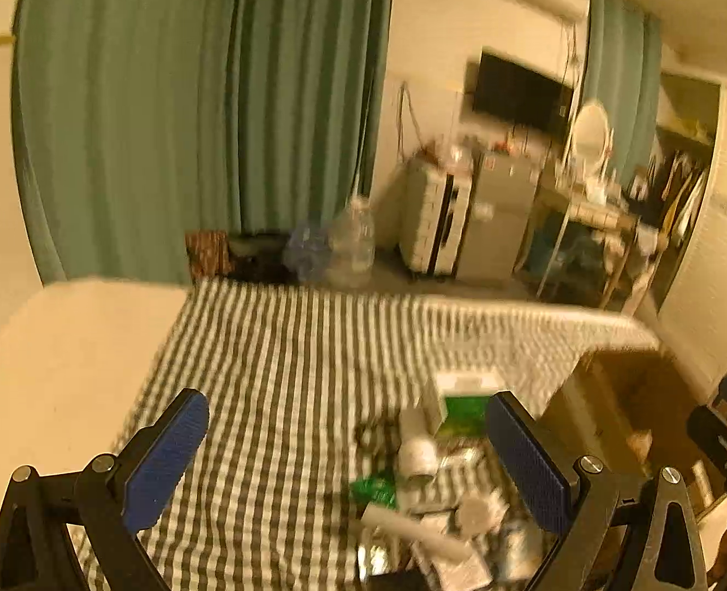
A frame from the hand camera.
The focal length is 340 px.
Say the depth of pixel (595, 231). No need to be exact.
Answer:
5 feet.
Find the depth of pixel (64, 364). No need to be exact.
Answer:
1 foot.
What's the camera's distance to pixel (405, 51)? No need to be exact.
Answer:
5 feet.
Pixel (163, 83) or pixel (284, 276), farther from camera?
Answer:
Pixel (284, 276).
